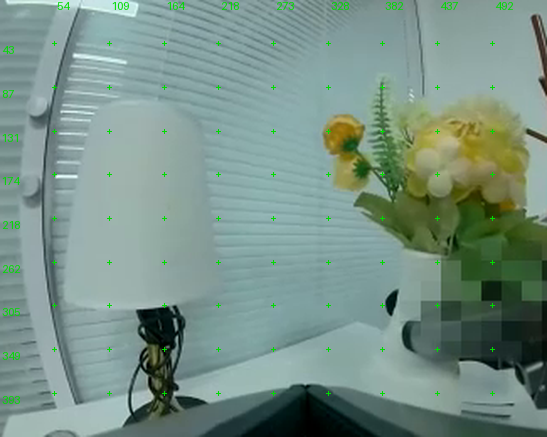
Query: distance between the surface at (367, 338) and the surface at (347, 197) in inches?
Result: The distance is about 13.9 inches.
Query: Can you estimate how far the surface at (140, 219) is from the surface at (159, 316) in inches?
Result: 4.5 inches or so.
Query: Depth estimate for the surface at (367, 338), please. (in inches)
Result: Looks like 20.8 inches.
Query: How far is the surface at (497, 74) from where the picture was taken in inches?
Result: 26.6 inches from the camera.
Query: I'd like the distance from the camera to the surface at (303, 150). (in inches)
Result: 21.3 inches from the camera.
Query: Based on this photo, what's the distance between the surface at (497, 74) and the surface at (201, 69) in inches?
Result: 38.9 inches
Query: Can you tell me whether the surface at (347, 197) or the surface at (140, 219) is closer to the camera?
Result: That would be the surface at (140, 219).
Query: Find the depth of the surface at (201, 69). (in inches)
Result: Somewhere near 16.5 inches.
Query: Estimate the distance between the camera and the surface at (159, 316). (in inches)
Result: 9.2 inches.
